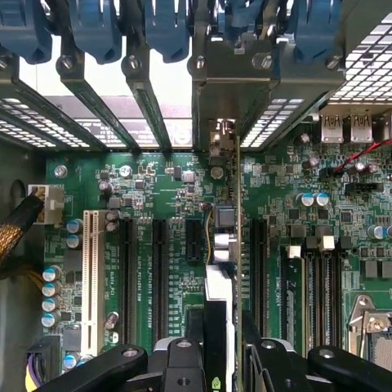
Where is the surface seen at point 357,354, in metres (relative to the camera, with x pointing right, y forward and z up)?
(0.102, 0.199, -0.099)

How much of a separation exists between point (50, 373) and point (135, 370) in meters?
0.133

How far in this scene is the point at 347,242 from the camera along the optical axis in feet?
0.629

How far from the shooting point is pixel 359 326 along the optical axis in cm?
19.9

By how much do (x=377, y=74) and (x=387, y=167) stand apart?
3.45 inches

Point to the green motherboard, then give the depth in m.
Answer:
(163, 197), 0.206 m

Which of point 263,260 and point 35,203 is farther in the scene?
point 263,260

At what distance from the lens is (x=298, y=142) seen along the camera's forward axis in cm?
20.5

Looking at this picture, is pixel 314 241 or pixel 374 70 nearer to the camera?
pixel 374 70

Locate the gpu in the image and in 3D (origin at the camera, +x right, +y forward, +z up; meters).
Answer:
(229,237), at (0.016, 0.149, -0.019)

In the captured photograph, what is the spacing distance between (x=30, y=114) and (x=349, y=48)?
0.409 ft

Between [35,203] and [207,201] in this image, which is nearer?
[35,203]

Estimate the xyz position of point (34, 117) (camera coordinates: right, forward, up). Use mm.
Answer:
(-69, 135, 33)

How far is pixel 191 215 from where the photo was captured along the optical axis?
0.674 ft

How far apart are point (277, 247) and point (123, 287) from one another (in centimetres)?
10.1

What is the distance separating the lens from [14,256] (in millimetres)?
178

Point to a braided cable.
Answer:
(3, 246)

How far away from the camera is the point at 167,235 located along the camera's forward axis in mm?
204

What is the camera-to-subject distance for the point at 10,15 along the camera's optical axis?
8.3 centimetres

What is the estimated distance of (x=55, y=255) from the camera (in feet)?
0.662
